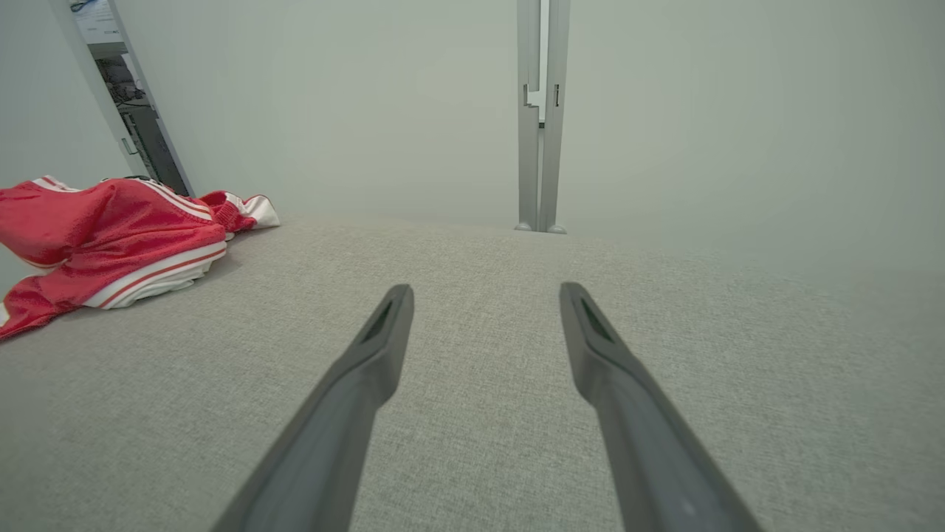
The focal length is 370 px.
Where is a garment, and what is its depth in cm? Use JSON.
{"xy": [111, 237], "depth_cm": 32.8}
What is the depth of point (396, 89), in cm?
71.0
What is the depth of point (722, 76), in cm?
52.8
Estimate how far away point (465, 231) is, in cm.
45.2
